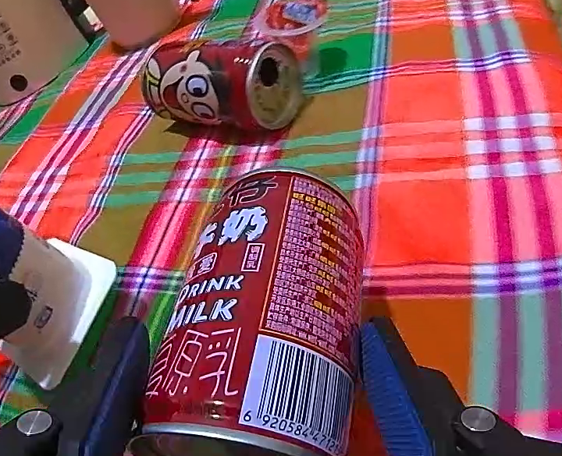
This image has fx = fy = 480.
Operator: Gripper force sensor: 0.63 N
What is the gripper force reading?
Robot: 0.63 N
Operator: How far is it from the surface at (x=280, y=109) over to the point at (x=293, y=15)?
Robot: 62 mm.
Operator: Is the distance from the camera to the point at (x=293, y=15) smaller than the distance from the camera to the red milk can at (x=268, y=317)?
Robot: Nope.
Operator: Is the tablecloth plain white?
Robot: No, it's colorful plaid.
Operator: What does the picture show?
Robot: A gripper is at a red milk can on a colorful plaid tablecloth, with another red can lying on its side behind it and a few other items around.
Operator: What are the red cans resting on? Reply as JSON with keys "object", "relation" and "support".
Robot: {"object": "red cans", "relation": "on", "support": "plaid tablecloth"}
